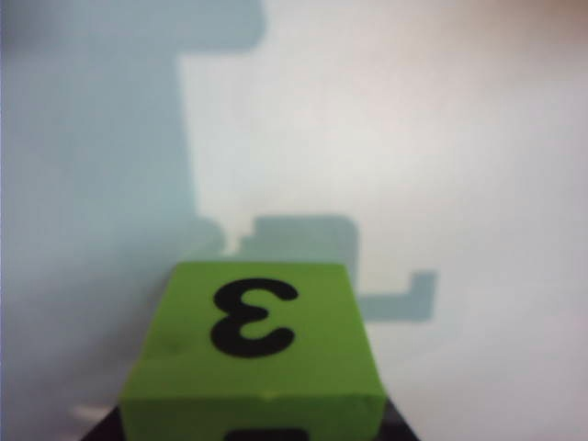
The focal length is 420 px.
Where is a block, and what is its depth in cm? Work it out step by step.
Location: (255, 354)
Edge pixels: (142, 351), (369, 351)
Size in pixels = 369 - 142 = 227 px
Actual size ≈ 4.8 cm
Depth = focal length * actual size / size in pixels = 420 * 4.8 / 227 = 8.9 cm
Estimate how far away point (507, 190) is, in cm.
12.3
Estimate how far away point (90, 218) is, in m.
0.12
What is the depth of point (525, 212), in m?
0.13
